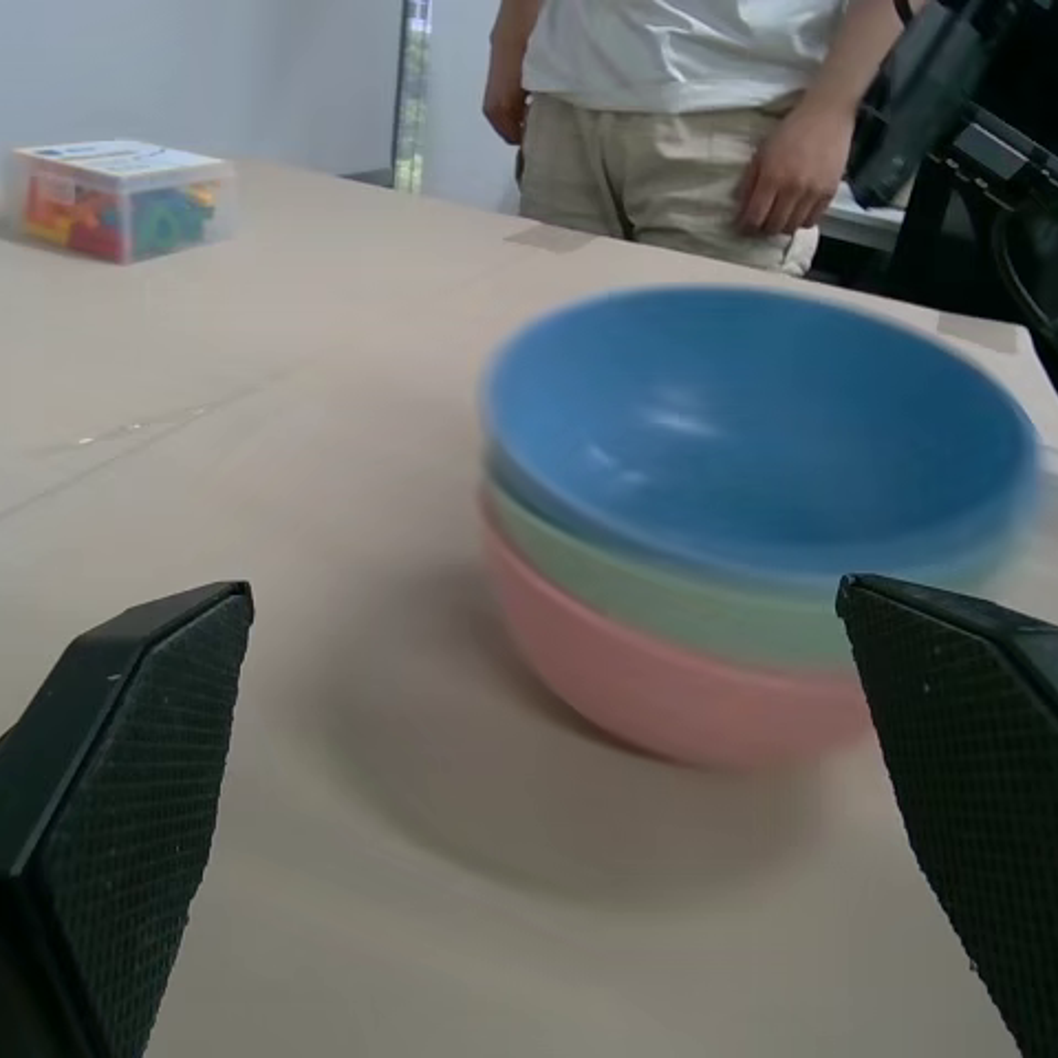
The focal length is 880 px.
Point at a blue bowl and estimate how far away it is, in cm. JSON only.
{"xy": [671, 450], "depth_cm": 28.3}
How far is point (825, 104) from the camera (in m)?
0.877
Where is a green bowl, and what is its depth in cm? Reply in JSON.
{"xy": [724, 622], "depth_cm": 18.3}
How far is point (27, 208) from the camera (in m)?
0.589
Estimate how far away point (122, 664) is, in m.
0.073
